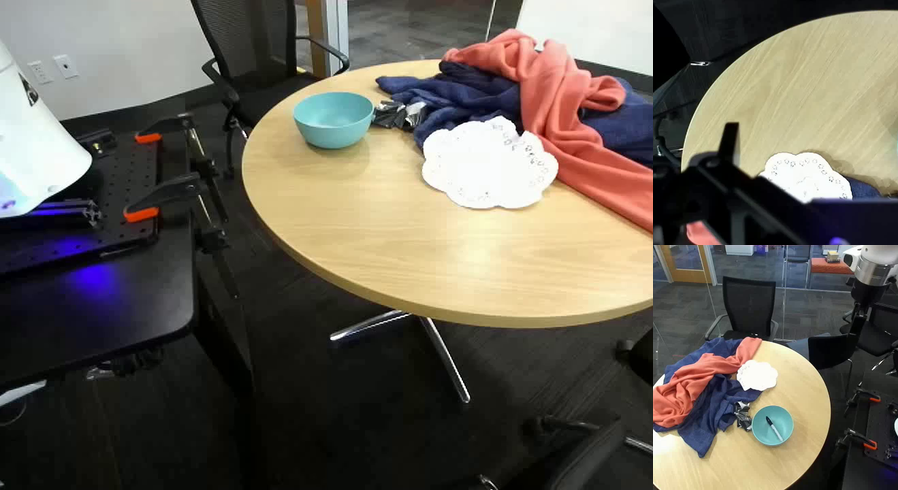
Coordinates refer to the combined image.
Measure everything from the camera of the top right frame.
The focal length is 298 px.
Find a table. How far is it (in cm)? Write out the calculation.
Position in the image: (825, 70)
Opposite edges: (851, 13), (851, 175)
Size in pixels = 175 - 13 = 162 px
Real size ~ 33.7 cm
Distance from the camera = focal length * real size / size in pixels = 298 * 33.7 / 162 = 62.0 cm
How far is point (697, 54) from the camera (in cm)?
146.6
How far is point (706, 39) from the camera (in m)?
1.43
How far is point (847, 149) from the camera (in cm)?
62.8
